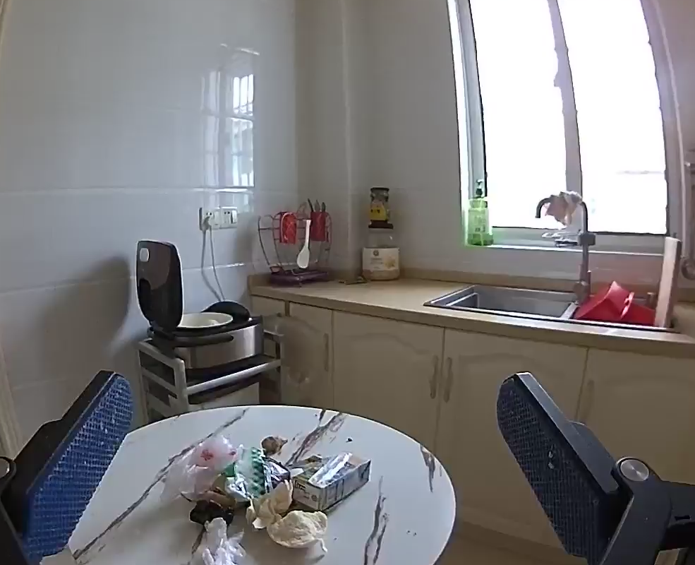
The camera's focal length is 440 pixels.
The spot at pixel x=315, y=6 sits 181 centimeters from the camera.
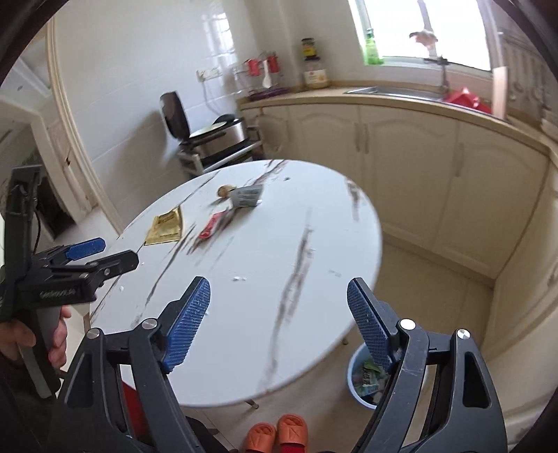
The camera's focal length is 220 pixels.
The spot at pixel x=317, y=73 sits 117 centimeters from the camera.
